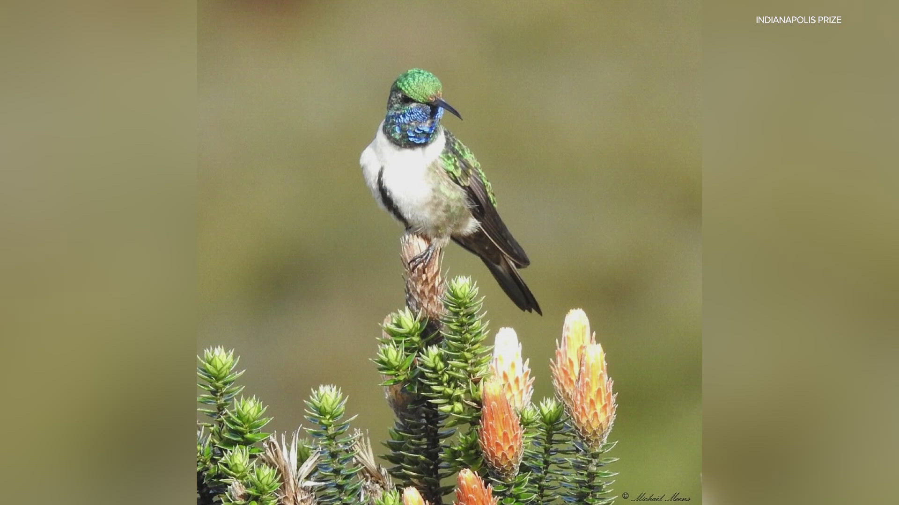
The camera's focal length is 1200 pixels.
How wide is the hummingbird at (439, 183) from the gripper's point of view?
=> 3.9 centimetres or so.
